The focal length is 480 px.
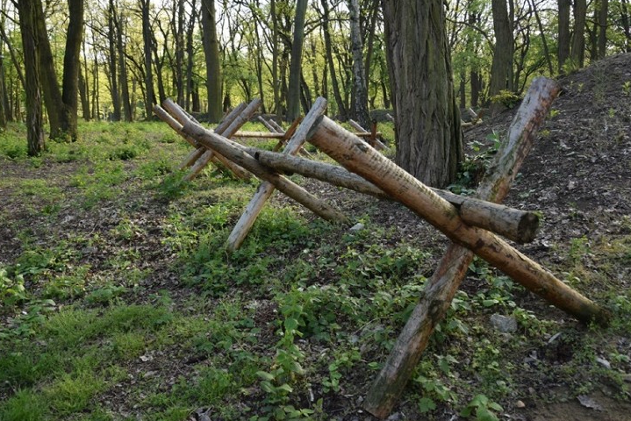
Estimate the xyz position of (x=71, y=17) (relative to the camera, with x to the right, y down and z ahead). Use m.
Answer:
(-7.01, -5.56, 13.50)

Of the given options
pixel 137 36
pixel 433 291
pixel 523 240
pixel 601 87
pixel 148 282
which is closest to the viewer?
pixel 523 240

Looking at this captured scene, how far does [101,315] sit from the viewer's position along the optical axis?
4.55 m

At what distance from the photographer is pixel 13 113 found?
3837 cm

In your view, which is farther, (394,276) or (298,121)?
(298,121)

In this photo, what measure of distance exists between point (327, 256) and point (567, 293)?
2387 mm

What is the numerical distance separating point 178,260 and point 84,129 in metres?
13.4

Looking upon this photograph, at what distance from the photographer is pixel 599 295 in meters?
3.74

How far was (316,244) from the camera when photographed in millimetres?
5508

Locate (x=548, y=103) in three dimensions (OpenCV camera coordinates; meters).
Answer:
(1.67, -0.77, 3.45)

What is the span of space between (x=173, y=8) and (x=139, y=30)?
7.14m

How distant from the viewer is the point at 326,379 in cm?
327

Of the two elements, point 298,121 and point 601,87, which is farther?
point 298,121

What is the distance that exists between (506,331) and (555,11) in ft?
87.4

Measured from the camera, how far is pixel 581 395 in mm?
3013

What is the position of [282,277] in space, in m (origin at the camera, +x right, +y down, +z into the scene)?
(-0.34, 0.69, 4.91)

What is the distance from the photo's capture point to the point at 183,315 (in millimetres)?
4460

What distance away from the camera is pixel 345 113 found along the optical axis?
1014 inches

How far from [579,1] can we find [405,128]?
11784 mm

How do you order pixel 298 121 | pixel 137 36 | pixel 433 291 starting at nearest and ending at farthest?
pixel 433 291 → pixel 298 121 → pixel 137 36

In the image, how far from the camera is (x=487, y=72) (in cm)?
3228

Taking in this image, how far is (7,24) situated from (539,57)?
3153cm

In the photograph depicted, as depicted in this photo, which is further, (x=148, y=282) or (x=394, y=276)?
(x=148, y=282)
